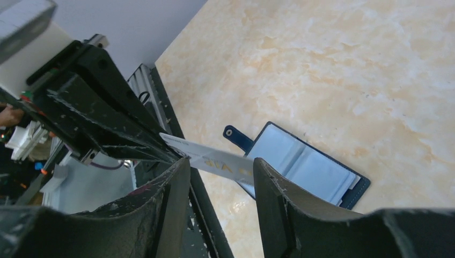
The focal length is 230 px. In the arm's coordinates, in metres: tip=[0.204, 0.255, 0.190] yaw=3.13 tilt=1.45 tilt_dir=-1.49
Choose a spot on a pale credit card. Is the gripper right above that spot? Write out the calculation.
Pale credit card: pixel (225, 164)
Where the gripper would land: (308, 212)
Error right in the image ≈ -0.020 m
Error up in the image ≈ 0.016 m
Image right, in the arm's axes = (cos(yaw), sin(yaw)) = (cos(3.13), sin(3.13)) = (-1.000, 0.012)
Image up, in the arm's axes = (-sin(yaw), cos(yaw)) = (-0.012, -1.000)
Move = error right × image right + error up × image up = -0.020 × (-1.000, 0.012) + 0.016 × (-0.012, -1.000) = (0.020, -0.016) m
Target = tip + move = (0.204, 0.255) + (0.020, -0.016) = (0.224, 0.239) m
Distance to move = √(0.020² + (-0.016)²) = 0.026 m
Lined up (within 0.02 m)? 0.026 ≥ 0.02, so no
